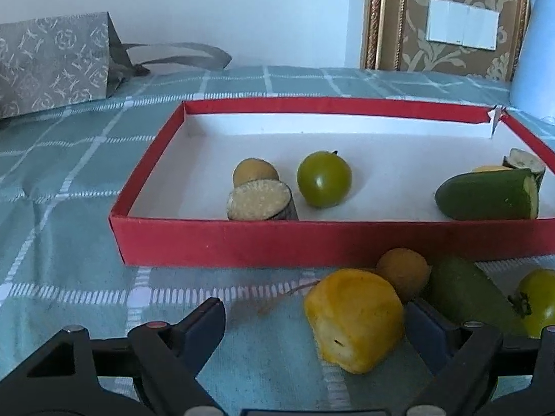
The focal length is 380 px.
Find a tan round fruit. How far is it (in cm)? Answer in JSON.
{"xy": [402, 272], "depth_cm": 17.8}
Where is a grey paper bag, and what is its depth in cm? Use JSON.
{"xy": [31, 69], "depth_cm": 36.9}
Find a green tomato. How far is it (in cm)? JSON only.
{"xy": [548, 300], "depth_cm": 15.3}
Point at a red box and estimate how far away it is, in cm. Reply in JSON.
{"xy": [360, 239], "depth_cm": 18.9}
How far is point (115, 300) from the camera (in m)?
0.172
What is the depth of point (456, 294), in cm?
15.7
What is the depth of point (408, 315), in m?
0.134
